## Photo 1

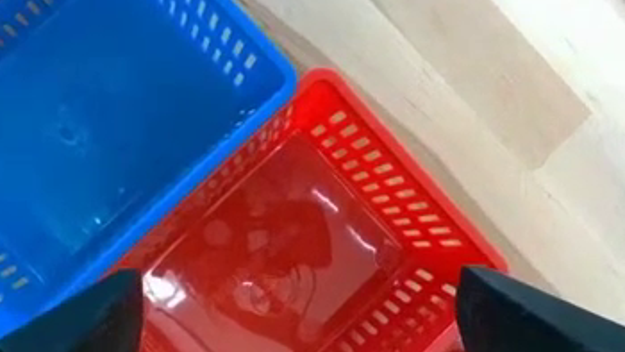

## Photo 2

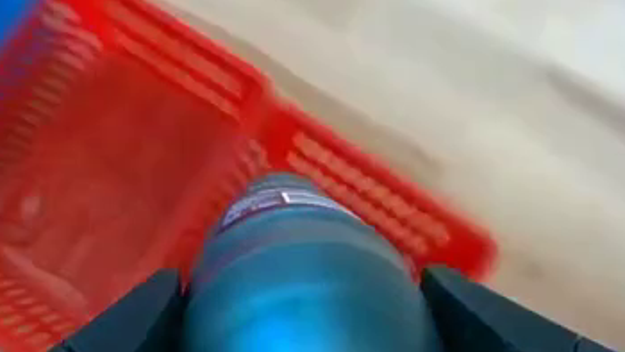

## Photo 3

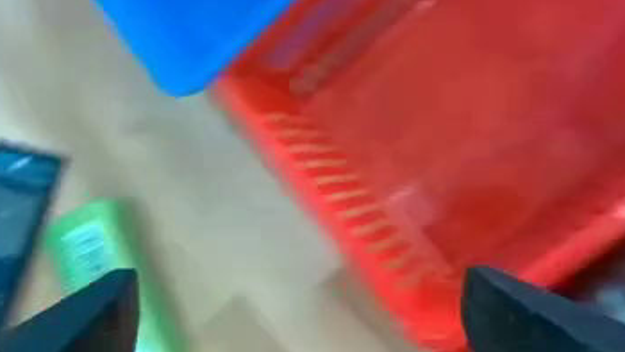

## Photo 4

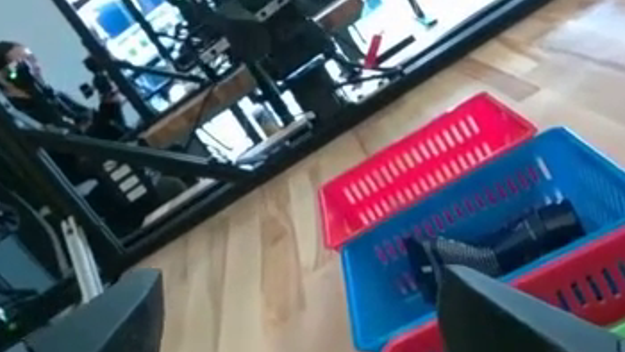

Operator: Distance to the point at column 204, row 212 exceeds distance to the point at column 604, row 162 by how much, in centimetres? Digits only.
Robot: 47.9
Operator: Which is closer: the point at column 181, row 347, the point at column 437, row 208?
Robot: point at column 437, row 208
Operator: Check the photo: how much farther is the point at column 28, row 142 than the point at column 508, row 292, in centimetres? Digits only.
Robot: 63.0
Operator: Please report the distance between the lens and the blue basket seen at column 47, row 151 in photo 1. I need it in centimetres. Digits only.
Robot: 25.5
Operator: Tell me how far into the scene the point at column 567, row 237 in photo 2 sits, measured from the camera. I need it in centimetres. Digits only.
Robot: 30.5
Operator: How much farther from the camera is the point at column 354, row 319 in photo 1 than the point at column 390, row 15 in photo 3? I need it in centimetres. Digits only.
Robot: 5.2
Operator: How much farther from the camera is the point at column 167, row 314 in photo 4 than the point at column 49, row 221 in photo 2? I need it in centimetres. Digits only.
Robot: 31.2
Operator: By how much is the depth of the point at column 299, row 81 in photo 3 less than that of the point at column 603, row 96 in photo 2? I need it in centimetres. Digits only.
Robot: 9.4
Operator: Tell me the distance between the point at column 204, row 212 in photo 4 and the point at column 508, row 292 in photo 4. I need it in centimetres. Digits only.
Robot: 71.0
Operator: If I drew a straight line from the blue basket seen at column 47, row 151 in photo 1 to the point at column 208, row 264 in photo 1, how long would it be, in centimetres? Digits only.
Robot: 9.0
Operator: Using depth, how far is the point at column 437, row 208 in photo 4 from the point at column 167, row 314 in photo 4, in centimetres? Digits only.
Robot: 34.2
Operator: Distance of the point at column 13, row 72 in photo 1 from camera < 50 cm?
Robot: Yes.
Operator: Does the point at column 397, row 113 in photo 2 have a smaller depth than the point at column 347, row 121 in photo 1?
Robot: No.
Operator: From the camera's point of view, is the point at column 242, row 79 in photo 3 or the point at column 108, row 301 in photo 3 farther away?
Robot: point at column 242, row 79 in photo 3
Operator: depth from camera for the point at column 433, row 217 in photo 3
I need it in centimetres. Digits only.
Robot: 22.6
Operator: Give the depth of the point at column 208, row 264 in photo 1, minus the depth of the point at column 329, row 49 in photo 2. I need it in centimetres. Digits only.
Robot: -4.4
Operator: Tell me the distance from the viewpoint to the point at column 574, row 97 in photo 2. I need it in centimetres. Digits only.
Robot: 31.8
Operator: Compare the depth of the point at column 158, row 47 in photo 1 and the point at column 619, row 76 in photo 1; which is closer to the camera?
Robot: point at column 158, row 47 in photo 1
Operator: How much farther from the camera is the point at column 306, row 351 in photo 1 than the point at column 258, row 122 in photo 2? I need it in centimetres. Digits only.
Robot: 3.8
